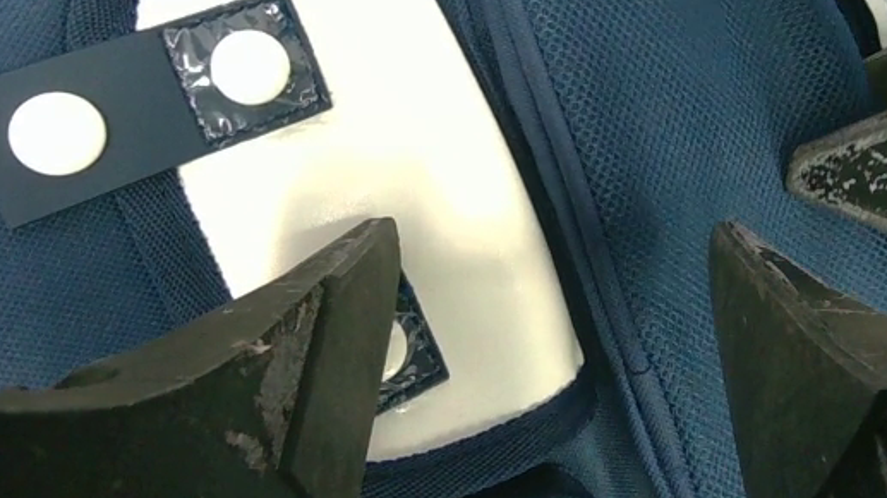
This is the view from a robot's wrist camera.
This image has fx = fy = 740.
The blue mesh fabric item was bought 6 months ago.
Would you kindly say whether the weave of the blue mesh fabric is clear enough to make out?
Yes, it is clear

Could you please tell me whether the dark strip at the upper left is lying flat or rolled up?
Lying flat

Align with the dark strap seen at column 136, row 102: left or right?
Left

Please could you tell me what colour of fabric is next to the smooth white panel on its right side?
Blue mesh fabric

Estimate the distance from the camera to the dark strap seen at column 136, row 102. (in millimeters)
128 millimeters

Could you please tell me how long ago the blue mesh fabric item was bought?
The blue mesh fabric item was bought 6 months ago.

